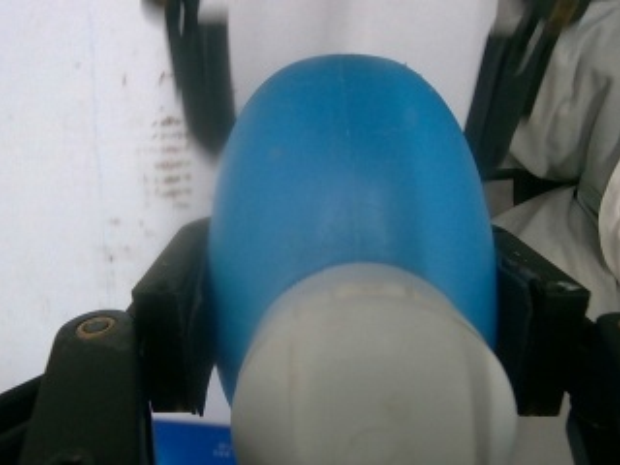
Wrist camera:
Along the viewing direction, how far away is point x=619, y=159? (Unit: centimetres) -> 40.2
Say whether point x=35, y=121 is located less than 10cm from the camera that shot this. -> no
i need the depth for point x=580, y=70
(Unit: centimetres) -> 41.1
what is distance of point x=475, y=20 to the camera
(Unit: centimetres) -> 30.1
